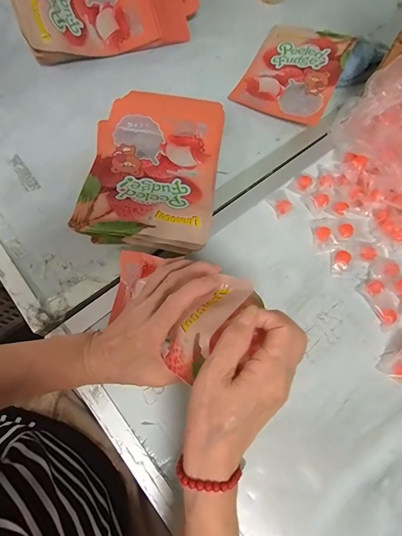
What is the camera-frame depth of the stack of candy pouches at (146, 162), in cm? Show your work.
Edge pixels: (156, 93), (136, 245)
Real size across the line of sight ≈ 21.9 cm
Apparent size = √((156 - 136)² + (245 - 93)²) = 153 px
Focal length ≈ 320 px
Distance = focal length × real size / apparent size = 320 × 21.9 / 153 = 45.8 cm
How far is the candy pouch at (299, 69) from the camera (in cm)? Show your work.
Edge pixels: (308, 28), (271, 115)
Real size across the line of sight ≈ 16.5 cm
Apparent size = √((308 - 271)² + (115 - 28)²) = 95 px
Distance = focal length × real size / apparent size = 320 × 16.5 / 95 = 55.6 cm
